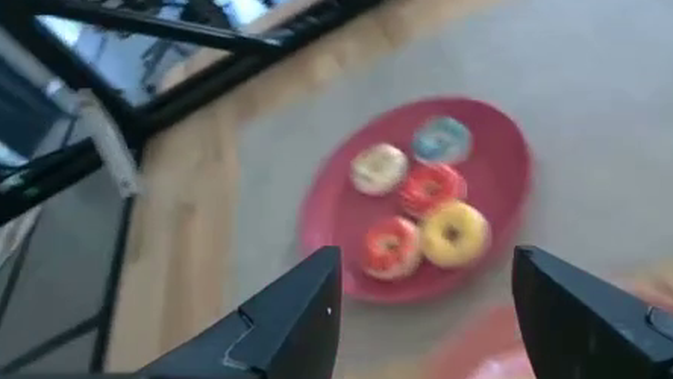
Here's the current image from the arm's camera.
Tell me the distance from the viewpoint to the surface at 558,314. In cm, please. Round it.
8 centimetres
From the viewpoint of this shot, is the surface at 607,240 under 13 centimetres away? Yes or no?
no
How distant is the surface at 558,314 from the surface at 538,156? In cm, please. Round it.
32 centimetres
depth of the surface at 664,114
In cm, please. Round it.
34 centimetres
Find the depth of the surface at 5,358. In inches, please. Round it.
84 inches
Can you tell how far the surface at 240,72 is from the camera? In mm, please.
706 millimetres
